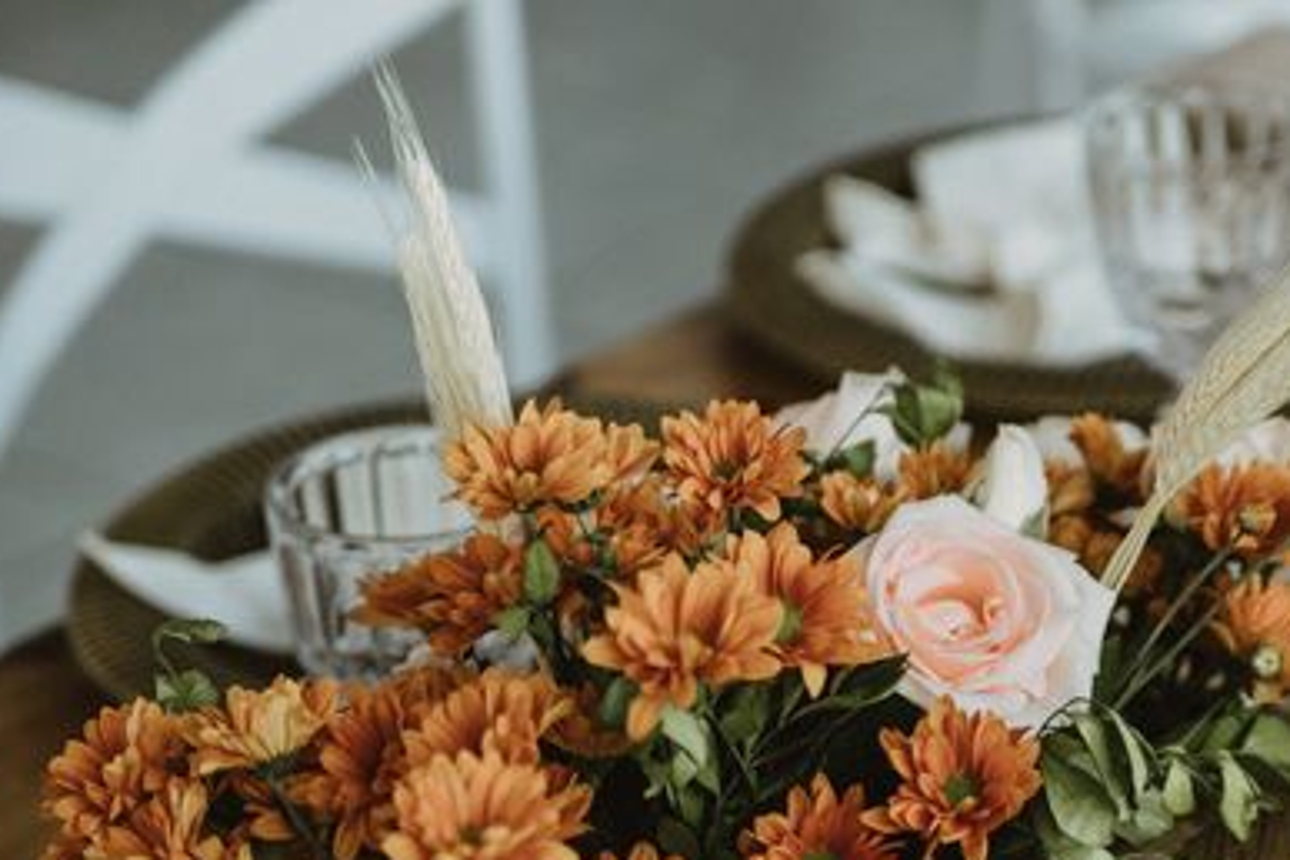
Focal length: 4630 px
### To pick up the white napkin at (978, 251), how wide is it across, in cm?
12.0 cm

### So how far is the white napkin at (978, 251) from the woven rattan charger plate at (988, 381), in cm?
12.7 cm

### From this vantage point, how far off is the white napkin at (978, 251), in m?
1.987 m

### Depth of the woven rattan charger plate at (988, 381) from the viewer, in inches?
74.0 in

